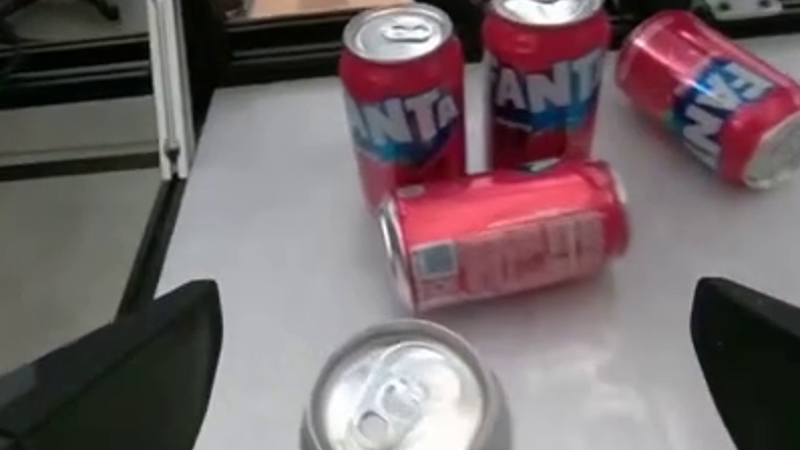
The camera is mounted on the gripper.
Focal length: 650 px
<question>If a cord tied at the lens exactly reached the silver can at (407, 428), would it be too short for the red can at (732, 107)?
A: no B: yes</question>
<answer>B</answer>
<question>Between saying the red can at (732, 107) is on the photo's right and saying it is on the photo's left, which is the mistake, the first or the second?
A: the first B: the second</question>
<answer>B</answer>
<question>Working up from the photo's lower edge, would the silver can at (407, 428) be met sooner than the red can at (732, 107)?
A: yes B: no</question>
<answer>A</answer>
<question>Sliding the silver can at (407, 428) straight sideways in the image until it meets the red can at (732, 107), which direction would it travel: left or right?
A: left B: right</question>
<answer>B</answer>
